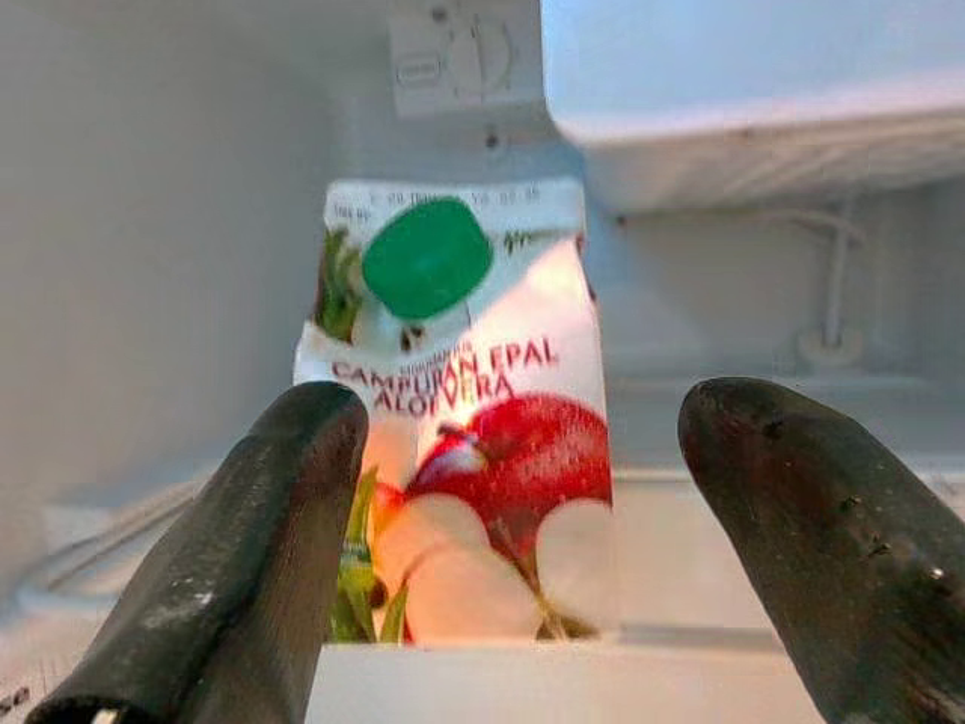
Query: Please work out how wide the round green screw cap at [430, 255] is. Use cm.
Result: 2.9 cm
